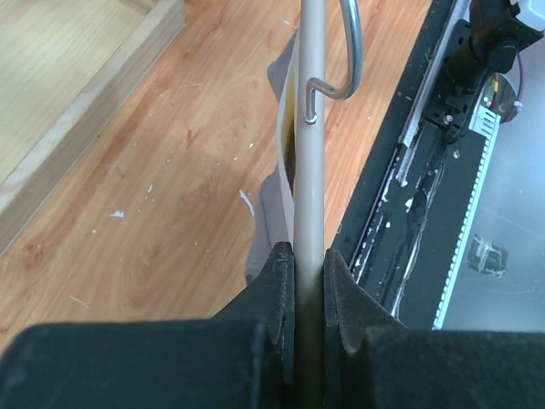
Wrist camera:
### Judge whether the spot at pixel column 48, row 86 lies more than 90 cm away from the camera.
no

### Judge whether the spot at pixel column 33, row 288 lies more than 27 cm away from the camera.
yes

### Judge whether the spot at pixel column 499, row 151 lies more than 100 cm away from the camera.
no

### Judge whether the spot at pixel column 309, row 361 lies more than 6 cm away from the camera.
yes

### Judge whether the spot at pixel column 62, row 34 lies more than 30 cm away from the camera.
yes

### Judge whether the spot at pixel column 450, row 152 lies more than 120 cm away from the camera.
no

